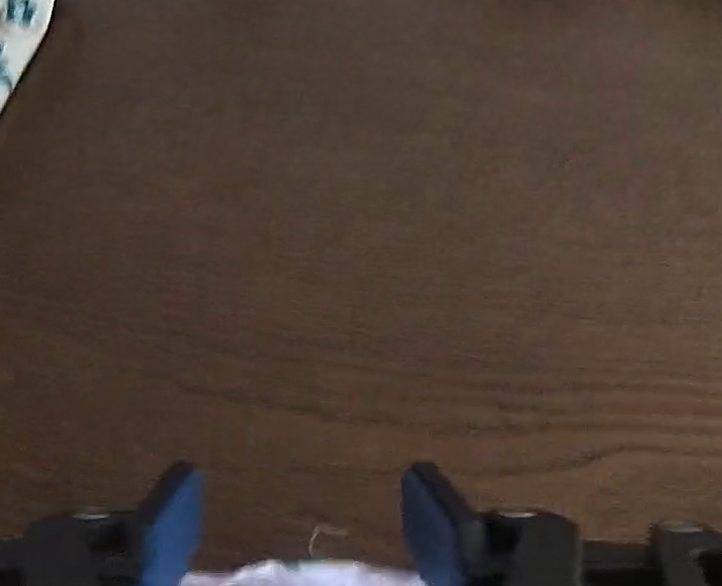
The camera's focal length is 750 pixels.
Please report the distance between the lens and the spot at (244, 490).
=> 188 millimeters
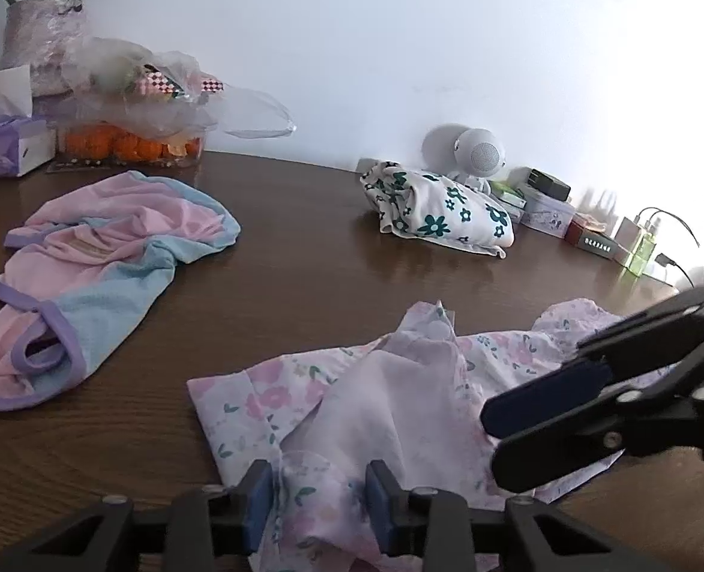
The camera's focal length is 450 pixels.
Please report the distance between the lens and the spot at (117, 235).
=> 296 millimeters
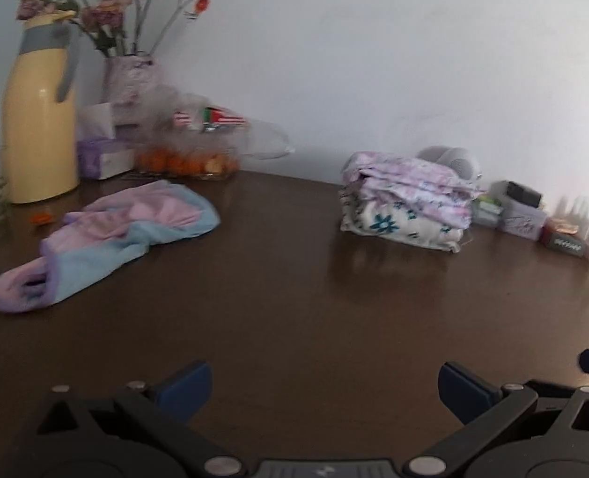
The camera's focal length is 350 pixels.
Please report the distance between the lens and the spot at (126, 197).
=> 437 millimeters
